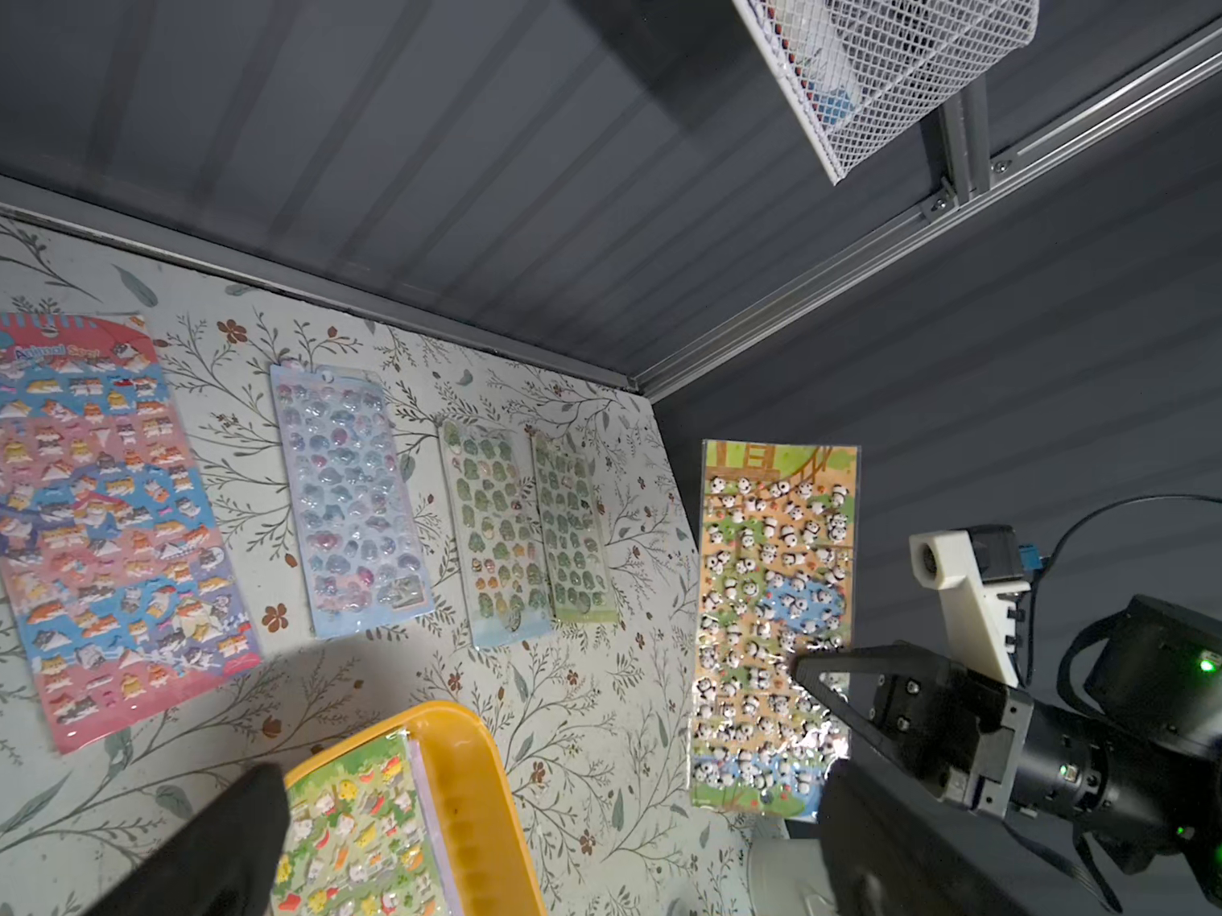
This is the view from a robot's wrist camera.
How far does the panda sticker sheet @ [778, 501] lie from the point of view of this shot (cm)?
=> 34.0 cm
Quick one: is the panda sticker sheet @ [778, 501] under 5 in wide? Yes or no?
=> yes
